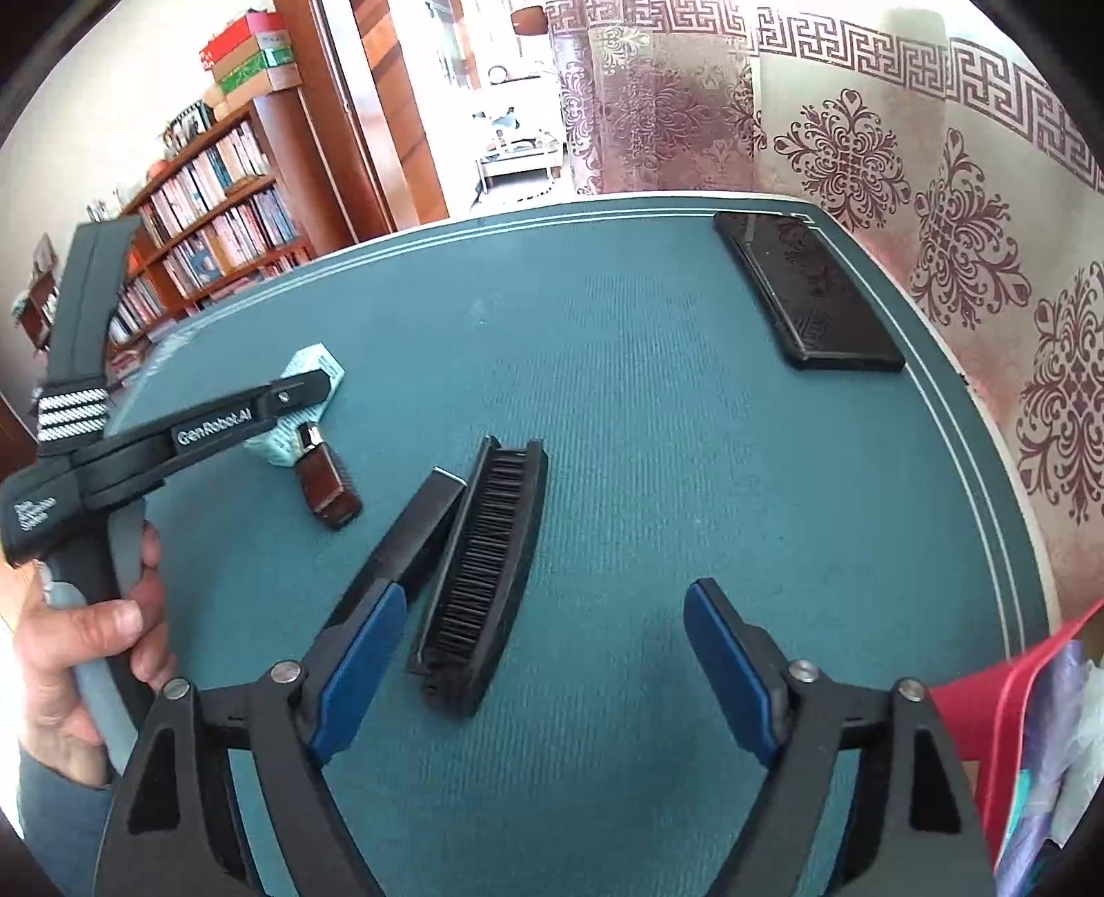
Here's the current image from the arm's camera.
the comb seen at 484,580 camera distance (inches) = 5.3
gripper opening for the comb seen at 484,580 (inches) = 1.1
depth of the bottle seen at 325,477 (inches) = 6.5
